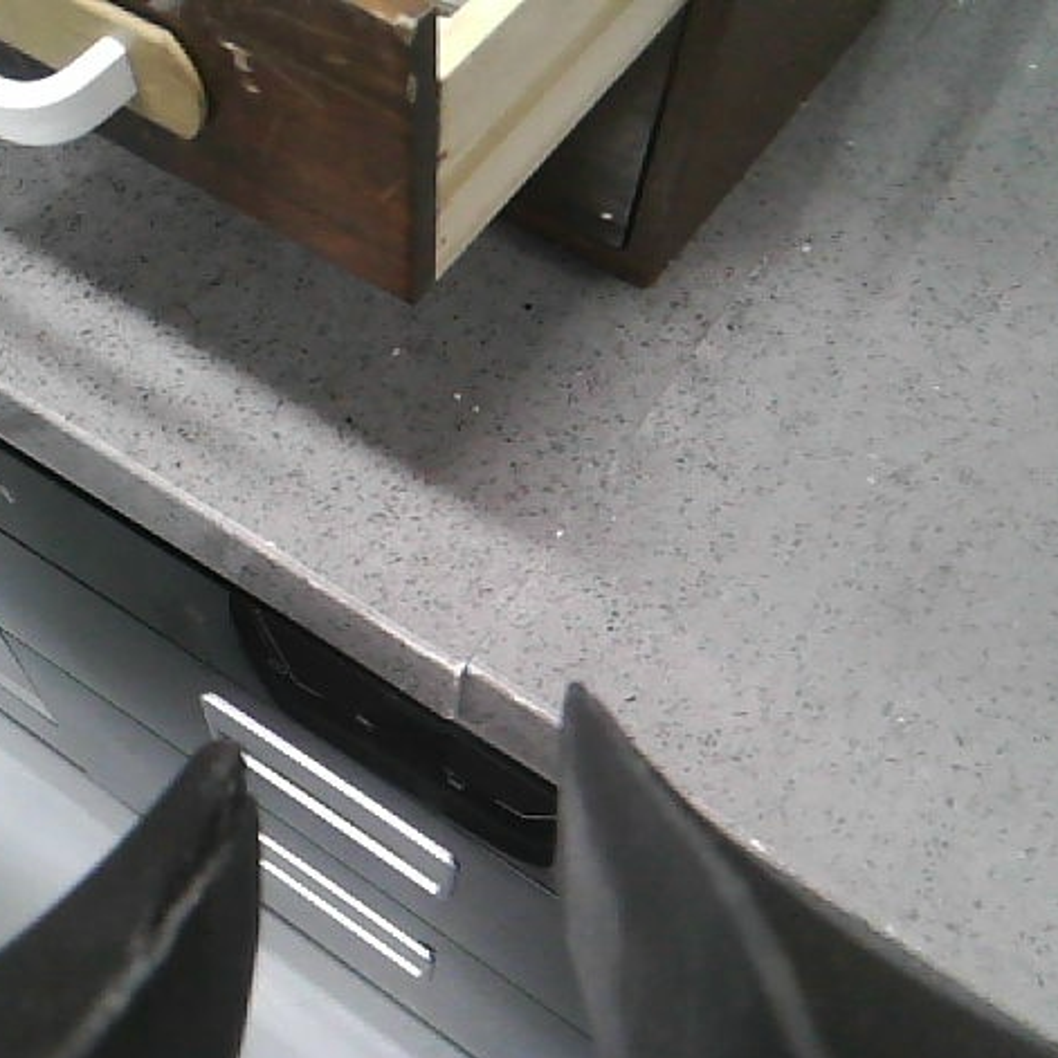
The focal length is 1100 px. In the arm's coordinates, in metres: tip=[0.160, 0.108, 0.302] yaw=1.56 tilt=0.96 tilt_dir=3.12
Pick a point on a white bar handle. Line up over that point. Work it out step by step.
White bar handle: pixel (64, 106)
Going straight down, the gripper lands: below the image
Error right in the image ≈ -0.075 m
Error up in the image ≈ 0.178 m
Image right, in the arm's axes = (cos(yaw), sin(yaw)) = (cos(1.56), sin(1.56)) = (0.011, 1.000)
Image up, in the arm's axes = (-sin(yaw), cos(yaw)) = (-1.000, 0.011)
Move = error right * image right + error up * image up = -0.075 * (0.011, 1.000) + 0.178 * (-1.000, 0.011) = (-0.179, -0.073) m
New position = tip + move = (0.160, 0.108) + (-0.179, -0.073) = (-0.019, 0.035) m
Length of the move = sqrt((-0.179)^2 + (-0.073)^2) = 0.193 m
Lined up already (within 0.02 m)? 0.193 >= 0.02, so no
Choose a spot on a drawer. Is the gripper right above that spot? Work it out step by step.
Drawer: pixel (367, 124)
Going straight down, the gripper lands: below the image
Error right in the image ≈ -0.007 m
Error up in the image ≈ 0.163 m
Image right, in the arm's axes = (cos(yaw), sin(yaw)) = (cos(1.56), sin(1.56)) = (0.011, 1.000)
Image up, in the arm's axes = (-sin(yaw), cos(yaw)) = (-1.000, 0.011)
Move = error right * image right + error up * image up = -0.007 * (0.011, 1.000) + 0.163 * (-1.000, 0.011) = (-0.163, -0.005) m
New position = tip + move = (0.160, 0.108) + (-0.163, -0.005) = (-0.003, 0.103) m
Length of the move = sqrt((-0.163)^2 + (-0.005)^2) = 0.163 m
Lined up (within 0.02 m)? 0.163 >= 0.02, so no
